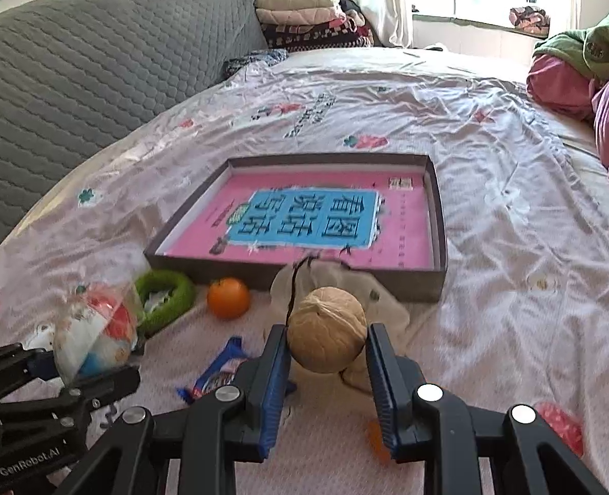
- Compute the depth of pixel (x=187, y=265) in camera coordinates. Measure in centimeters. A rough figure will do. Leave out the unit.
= 30
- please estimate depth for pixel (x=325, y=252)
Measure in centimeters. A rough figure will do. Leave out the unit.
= 31
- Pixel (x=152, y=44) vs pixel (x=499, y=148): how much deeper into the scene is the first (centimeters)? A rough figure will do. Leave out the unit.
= 43
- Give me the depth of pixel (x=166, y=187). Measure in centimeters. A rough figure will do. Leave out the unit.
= 47
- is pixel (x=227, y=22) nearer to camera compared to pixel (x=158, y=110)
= No.
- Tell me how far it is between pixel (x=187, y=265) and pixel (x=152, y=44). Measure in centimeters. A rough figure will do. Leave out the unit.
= 105
